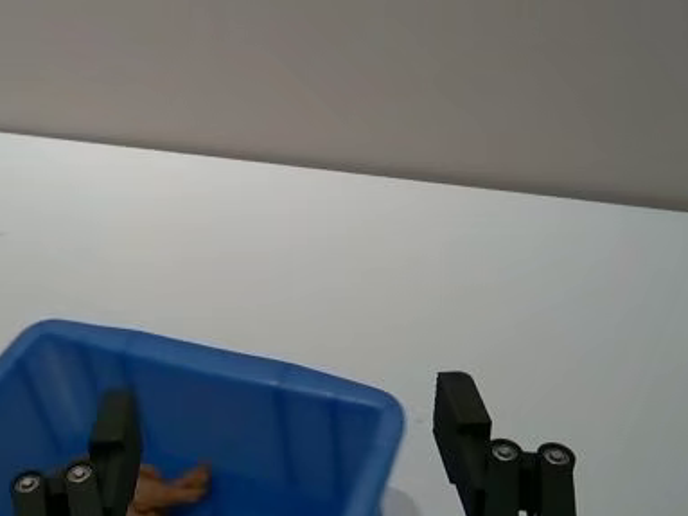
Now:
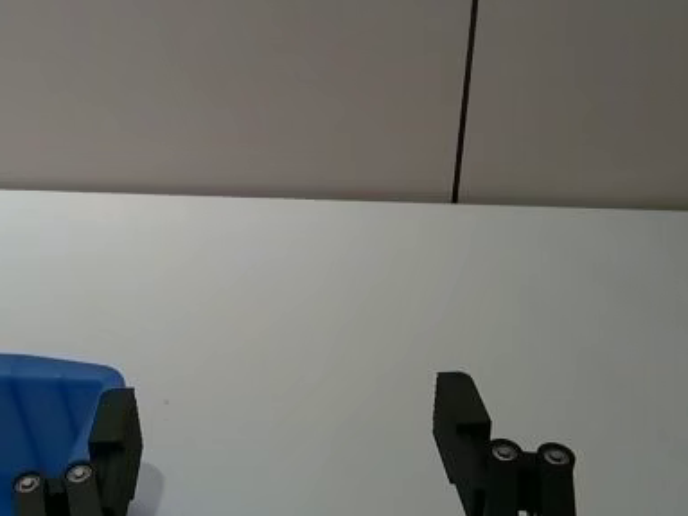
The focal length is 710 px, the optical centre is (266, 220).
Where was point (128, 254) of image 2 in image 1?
[370, 246]
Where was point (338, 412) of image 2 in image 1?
[626, 467]
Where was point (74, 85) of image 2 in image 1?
[324, 60]
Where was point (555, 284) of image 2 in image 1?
out of view
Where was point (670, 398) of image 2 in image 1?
out of view
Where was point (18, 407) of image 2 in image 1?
[281, 418]
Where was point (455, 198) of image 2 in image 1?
out of view
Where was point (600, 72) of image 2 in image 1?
out of view
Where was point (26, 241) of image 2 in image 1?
[262, 221]
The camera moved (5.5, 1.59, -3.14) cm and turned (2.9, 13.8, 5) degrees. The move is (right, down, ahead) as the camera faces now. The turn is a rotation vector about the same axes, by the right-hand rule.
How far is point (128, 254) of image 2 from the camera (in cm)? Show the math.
Match in image 1: (370, 246)
Lens distortion: small
Corrected for the turn = (370, 246) rotated by (-2.9, -13.8, -5) degrees = (202, 280)
Parallax in x = 202 - 128 = 74 px
Pixels from centre = 202 - 266 = -64 px
Depth = (focal length · move right - pixels from centre · move ahead) / parallax = (710 · 5.5 - (-64) · (-3.14)) / 74 = (3905 - 200.96) / 74 = 3704.04 / 74 = 50.1 cm
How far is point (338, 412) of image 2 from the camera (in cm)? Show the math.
Match in image 1: (626, 467)
Lens distortion: small
Corrected for the turn = (626, 467) rotated by (-2.9, -13.8, -5) degrees = (455, 461)
Parallax in x = 455 - 338 = 117 px
Pixels from centre = 455 - 266 = 189 px
Depth = (focal length · move right - pixels from centre · move ahead) / parallax = (710 · 5.5 - 189 · (-3.14)) / 117 = (3905 - (-593.46)) / 117 = 4498.46 / 117 = 38.4 cm
